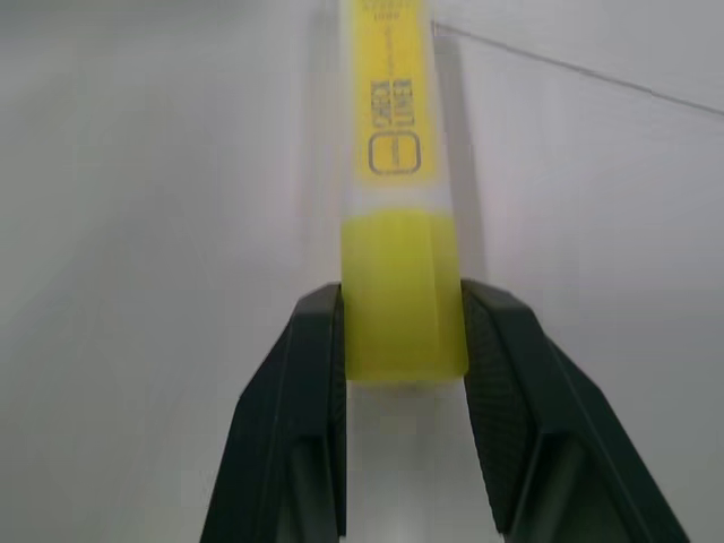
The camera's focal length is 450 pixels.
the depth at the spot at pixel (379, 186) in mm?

95

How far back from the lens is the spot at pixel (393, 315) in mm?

85

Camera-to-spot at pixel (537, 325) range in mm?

71

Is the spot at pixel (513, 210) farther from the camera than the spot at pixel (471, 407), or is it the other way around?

spot at pixel (513, 210)

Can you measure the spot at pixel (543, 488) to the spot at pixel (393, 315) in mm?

37

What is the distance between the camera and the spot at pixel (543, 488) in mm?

62

